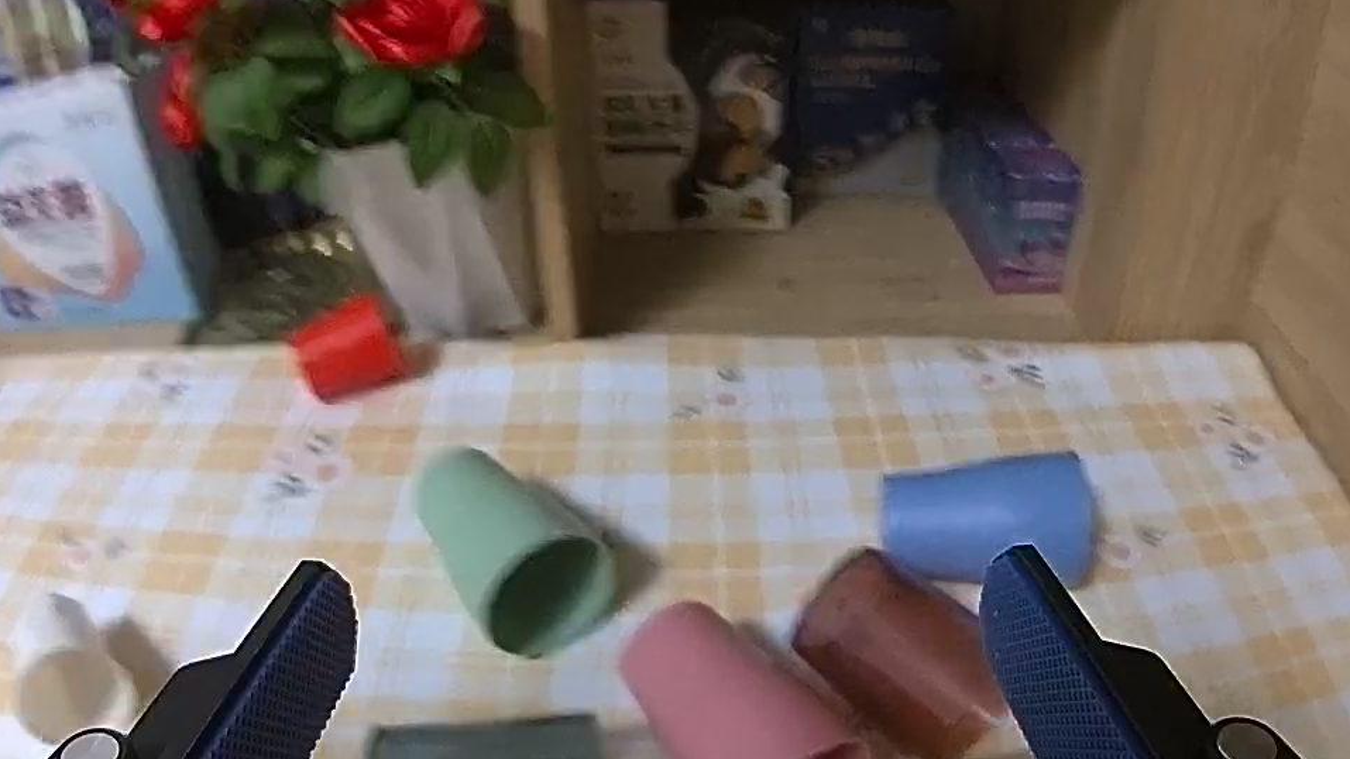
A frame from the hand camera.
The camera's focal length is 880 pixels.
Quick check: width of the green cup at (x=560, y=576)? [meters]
0.065
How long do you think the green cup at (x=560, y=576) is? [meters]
0.118
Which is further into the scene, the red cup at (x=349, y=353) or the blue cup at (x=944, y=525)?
red cup
